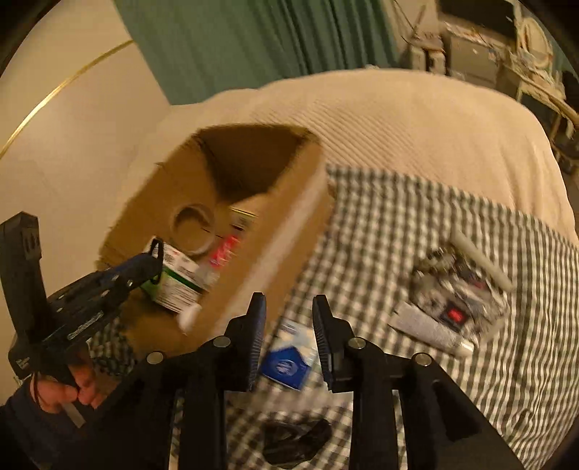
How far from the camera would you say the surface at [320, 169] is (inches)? 9.1 inches
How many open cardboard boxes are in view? Just one
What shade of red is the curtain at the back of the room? The curtain isn't red; it's green.
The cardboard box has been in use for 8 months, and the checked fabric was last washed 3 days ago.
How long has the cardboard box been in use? 8 months
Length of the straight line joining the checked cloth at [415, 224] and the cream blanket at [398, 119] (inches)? 7.9 inches
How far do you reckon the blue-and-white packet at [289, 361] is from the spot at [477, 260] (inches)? 10.4 inches
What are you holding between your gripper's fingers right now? Nothing is held; the gripper's fingers are open and apart.
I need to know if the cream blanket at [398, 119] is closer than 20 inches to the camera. yes
